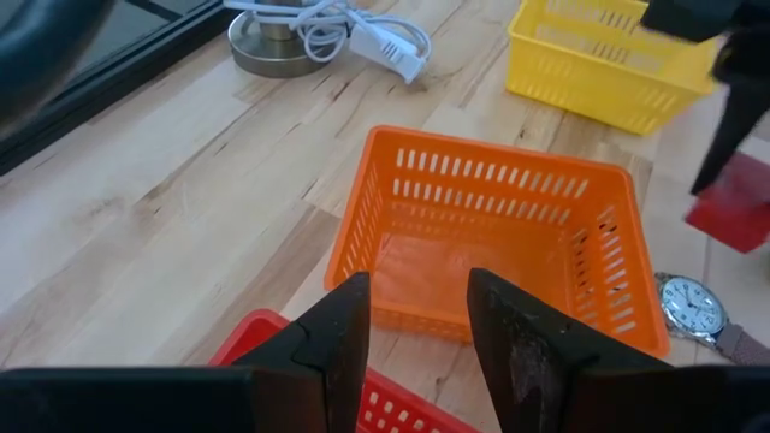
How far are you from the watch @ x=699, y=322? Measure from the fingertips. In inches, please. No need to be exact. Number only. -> 8
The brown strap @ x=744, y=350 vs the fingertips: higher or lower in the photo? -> lower
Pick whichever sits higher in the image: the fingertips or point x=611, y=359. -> the fingertips
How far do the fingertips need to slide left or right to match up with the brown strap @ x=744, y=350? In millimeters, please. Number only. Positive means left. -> -196
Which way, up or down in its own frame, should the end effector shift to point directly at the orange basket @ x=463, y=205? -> down
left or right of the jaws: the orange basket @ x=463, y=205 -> right
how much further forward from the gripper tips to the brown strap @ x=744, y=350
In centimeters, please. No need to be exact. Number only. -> 9
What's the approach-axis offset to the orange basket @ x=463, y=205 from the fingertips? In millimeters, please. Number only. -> 149
